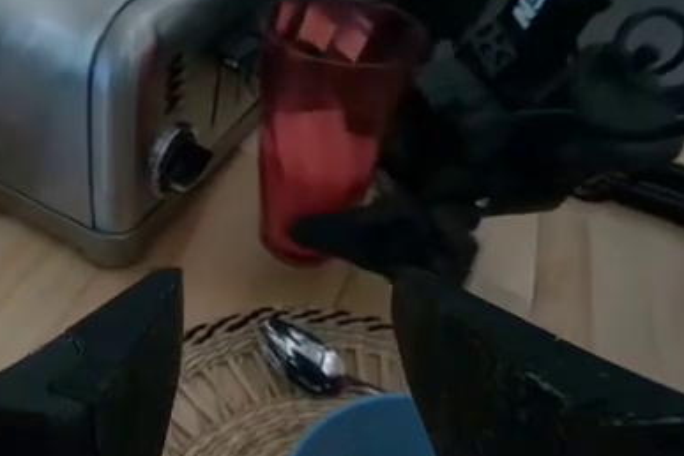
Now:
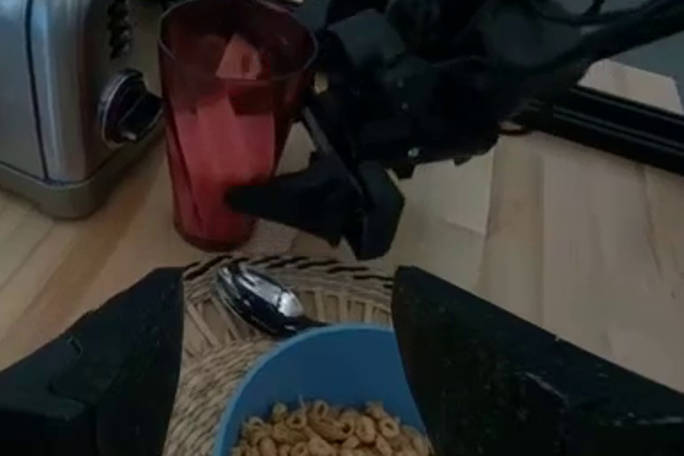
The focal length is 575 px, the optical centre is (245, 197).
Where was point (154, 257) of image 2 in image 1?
[197, 306]
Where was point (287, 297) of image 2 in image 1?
[329, 356]
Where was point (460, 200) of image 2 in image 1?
[508, 265]
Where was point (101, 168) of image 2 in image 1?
[146, 219]
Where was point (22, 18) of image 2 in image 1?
[85, 73]
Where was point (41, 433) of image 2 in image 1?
on the gripper
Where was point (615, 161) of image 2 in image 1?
[663, 226]
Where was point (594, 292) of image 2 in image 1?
[646, 364]
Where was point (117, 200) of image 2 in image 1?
[160, 249]
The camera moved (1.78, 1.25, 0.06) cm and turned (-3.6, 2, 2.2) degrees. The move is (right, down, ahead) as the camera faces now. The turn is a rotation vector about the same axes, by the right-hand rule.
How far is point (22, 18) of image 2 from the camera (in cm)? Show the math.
In image 1: (85, 73)
Lens distortion: small
Without the rotation = (85, 73) rotated by (3.6, -2, -2.2) degrees = (55, 40)
Shift in x = 55 - 22 = 33 px
Pixels from centre = 55 - 245 = -190 px
Depth = (focal length * move right - pixels from centre * move ahead) / shift = (575 * 1.78 - (-190) * 0.06) / 33 = (1023.5 - (-11.4)) / 33 = 1034.9 / 33 = 31.4 cm
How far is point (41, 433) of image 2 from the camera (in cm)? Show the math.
In image 1: it moves with the camera, so can't triangulate
Estimated depth ≈ 4.7 cm
